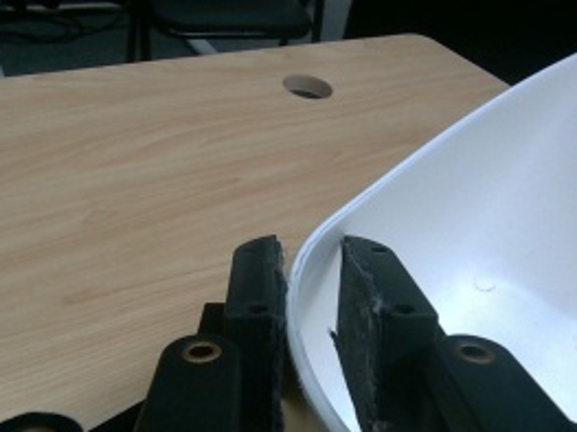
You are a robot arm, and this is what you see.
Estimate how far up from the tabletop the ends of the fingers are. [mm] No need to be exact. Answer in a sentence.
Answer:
To bring its tips level with the tabletop, the hand must descend 124 mm.
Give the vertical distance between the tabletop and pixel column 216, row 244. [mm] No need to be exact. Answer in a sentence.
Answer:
Pixel column 216, row 244 is 0 mm above the tabletop.
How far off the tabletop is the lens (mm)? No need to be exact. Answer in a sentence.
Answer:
The camera is 209 mm above the tabletop.
